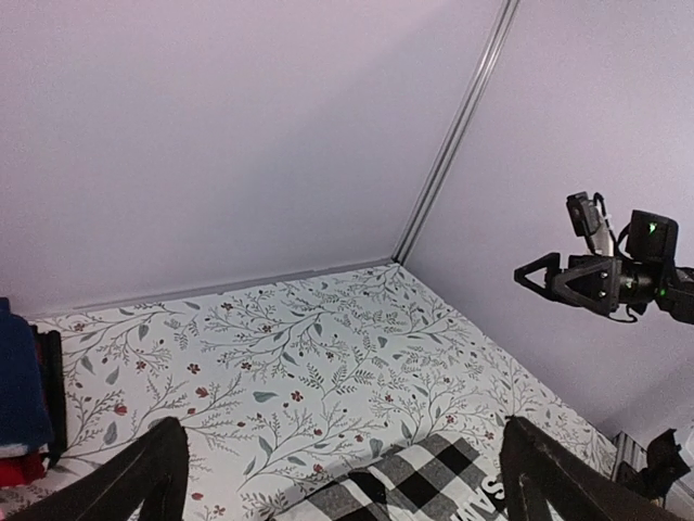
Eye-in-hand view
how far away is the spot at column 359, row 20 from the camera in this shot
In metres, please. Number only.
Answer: 0.501
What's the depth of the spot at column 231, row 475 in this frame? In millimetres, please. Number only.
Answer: 337
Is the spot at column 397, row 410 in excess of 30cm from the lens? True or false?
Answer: True
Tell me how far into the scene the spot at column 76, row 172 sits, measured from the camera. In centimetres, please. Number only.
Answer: 36.0
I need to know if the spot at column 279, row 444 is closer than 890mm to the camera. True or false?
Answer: True
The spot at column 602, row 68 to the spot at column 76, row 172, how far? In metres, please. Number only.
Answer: 0.943
